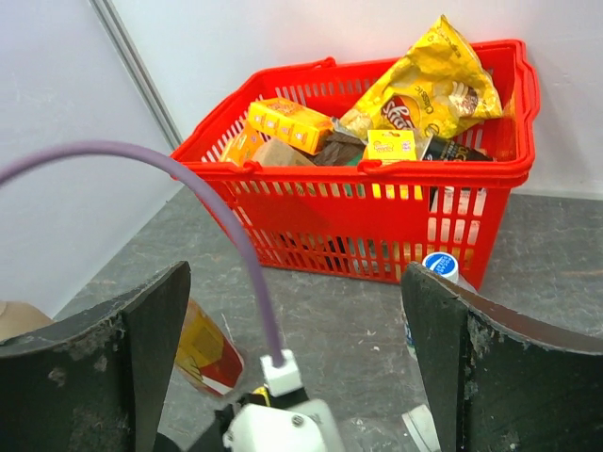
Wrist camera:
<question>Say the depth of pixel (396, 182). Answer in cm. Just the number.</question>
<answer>37.8</answer>
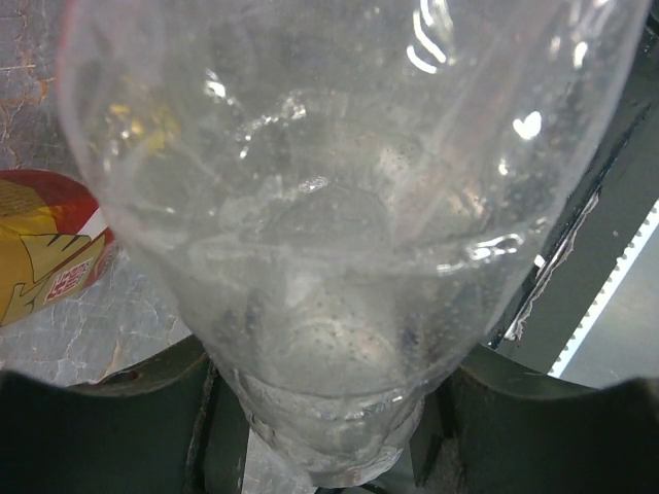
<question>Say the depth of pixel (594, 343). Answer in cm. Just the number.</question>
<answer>33.1</answer>
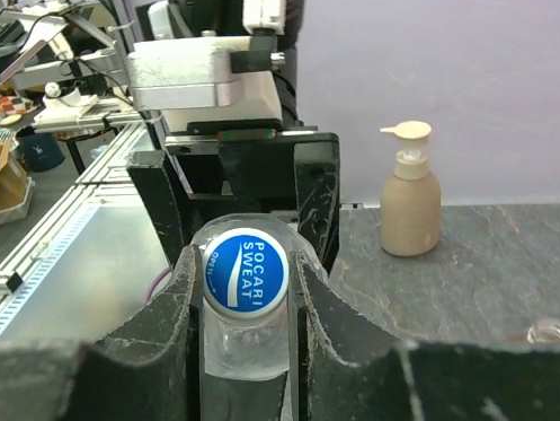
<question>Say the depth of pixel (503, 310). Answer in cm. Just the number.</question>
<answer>59.2</answer>
